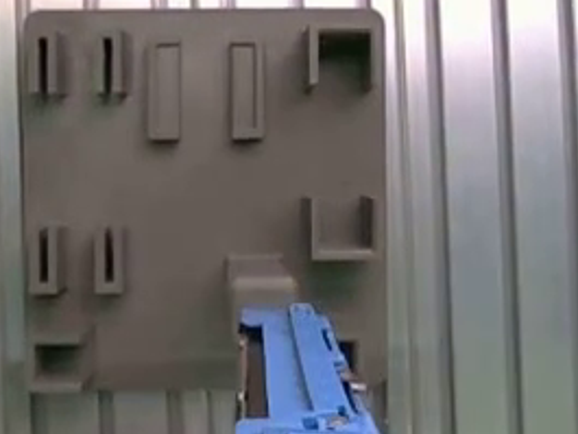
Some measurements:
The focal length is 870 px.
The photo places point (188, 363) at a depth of 0.501 m.
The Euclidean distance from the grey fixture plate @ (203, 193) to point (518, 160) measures 0.186 m.
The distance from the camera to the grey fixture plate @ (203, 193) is 0.491 m.
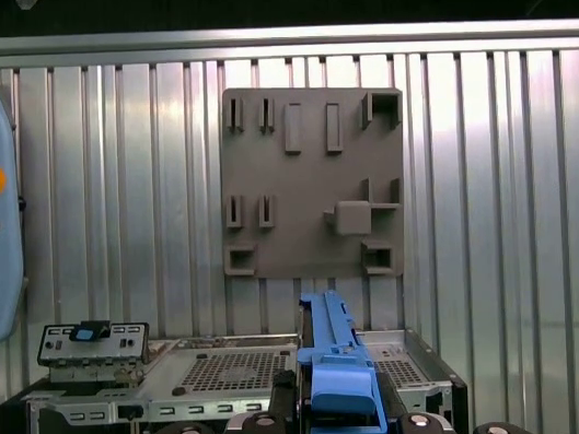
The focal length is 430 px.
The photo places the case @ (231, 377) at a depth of 0.374 m.
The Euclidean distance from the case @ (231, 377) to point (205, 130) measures 0.275 m.
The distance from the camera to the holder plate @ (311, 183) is 0.491 m.
